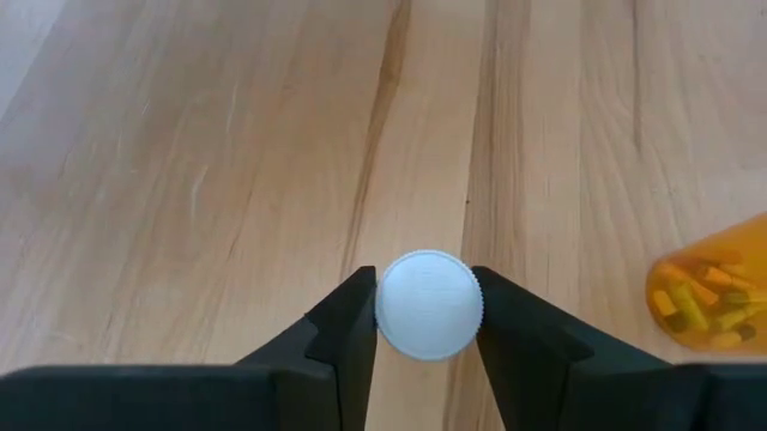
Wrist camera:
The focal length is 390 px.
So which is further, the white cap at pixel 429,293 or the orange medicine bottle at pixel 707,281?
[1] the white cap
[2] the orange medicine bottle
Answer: 2
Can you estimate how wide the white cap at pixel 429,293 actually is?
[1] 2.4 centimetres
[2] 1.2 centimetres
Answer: 1
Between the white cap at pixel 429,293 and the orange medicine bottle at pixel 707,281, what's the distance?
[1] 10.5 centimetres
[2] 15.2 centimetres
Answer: 1
